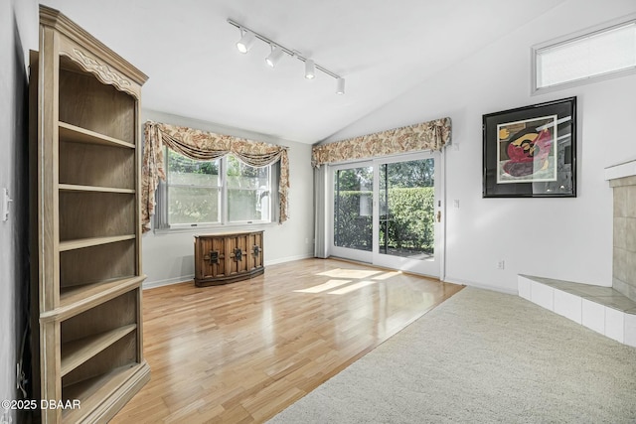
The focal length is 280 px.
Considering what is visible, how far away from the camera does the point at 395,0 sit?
8.50 ft

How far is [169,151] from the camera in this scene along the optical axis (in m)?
4.03

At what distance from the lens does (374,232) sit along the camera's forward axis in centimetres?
509

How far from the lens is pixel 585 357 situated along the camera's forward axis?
2.03 meters

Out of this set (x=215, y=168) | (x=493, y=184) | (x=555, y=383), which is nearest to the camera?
(x=555, y=383)

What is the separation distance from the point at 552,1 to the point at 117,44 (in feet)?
14.6

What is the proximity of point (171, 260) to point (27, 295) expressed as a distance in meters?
2.69

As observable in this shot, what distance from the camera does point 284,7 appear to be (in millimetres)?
2479

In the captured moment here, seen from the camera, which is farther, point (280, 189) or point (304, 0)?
point (280, 189)

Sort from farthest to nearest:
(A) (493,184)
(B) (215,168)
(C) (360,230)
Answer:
(C) (360,230) → (B) (215,168) → (A) (493,184)

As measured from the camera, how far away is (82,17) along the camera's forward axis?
7.23ft

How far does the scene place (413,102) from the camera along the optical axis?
4438 millimetres

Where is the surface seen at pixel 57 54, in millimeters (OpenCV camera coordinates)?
(-1157, -701, 1254)

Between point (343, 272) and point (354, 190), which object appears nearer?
point (343, 272)

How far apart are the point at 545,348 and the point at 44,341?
312 centimetres

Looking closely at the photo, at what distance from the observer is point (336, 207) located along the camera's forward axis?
585 cm

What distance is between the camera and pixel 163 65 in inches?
117

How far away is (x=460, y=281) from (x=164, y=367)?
364 cm

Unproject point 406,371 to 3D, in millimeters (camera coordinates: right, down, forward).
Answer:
(589, 1060, 1874)

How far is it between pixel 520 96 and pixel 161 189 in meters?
4.79

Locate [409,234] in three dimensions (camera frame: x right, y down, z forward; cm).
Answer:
(150, 37, 461)

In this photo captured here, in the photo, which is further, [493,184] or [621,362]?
[493,184]

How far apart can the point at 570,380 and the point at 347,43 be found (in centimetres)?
343
